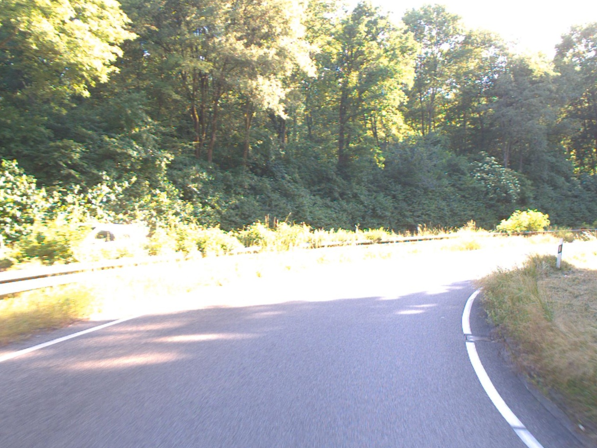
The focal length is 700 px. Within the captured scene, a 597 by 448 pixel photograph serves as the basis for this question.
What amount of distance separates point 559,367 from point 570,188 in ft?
229

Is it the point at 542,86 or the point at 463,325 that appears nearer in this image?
the point at 463,325

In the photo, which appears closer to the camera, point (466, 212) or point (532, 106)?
point (466, 212)

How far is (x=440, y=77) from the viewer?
232 feet

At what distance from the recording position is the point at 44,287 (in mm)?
10698

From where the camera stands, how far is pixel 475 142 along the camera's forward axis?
69.6 meters

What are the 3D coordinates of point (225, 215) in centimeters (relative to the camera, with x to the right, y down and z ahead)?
(-403, -45, 3845)

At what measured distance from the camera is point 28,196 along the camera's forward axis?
27912mm

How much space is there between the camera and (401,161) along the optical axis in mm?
54598

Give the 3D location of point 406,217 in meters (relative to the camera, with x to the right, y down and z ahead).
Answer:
(8.04, -0.47, 52.30)

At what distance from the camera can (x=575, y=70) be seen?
3141 inches

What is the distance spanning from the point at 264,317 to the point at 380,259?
1649 cm

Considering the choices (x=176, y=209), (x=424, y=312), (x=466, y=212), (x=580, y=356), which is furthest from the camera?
(x=466, y=212)

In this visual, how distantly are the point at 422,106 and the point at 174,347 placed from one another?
6282 cm

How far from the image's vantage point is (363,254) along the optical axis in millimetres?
26754

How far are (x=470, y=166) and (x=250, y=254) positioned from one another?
4835cm

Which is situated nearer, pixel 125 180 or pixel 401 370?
pixel 401 370

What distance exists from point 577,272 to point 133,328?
1778 centimetres

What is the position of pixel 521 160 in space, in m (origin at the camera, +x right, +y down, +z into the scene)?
(22.10, -6.04, 70.05)

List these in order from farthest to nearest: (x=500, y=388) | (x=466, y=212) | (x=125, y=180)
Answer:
(x=466, y=212) → (x=125, y=180) → (x=500, y=388)

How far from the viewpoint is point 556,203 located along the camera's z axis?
6844 centimetres

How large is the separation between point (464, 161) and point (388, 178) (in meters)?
12.3

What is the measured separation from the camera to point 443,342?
9860 mm
